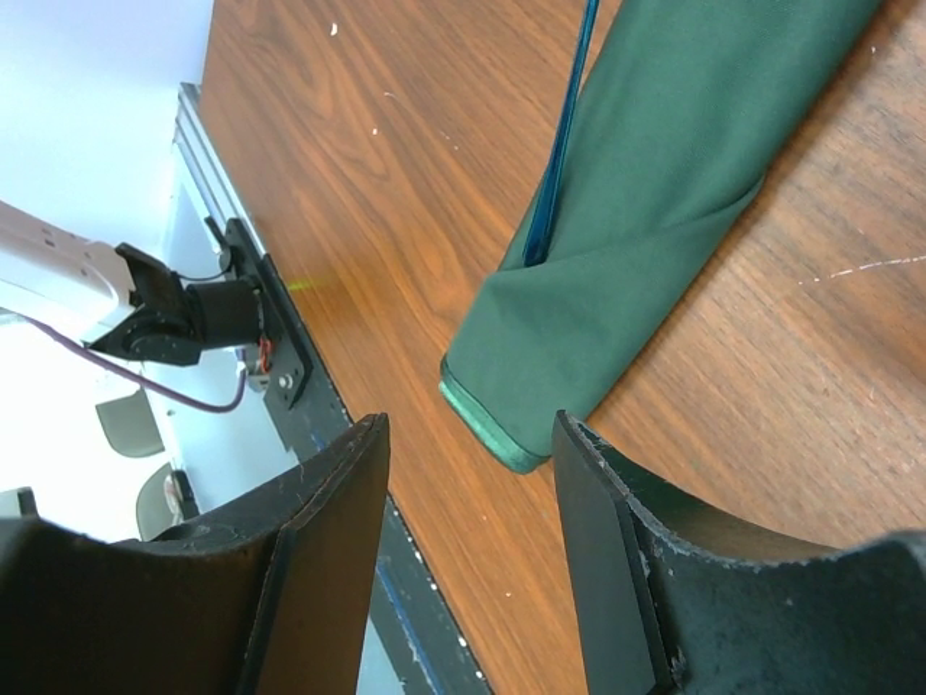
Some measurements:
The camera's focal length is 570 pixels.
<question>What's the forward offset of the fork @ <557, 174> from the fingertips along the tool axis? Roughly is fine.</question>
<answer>14 cm</answer>
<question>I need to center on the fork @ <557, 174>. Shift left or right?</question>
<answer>right</answer>
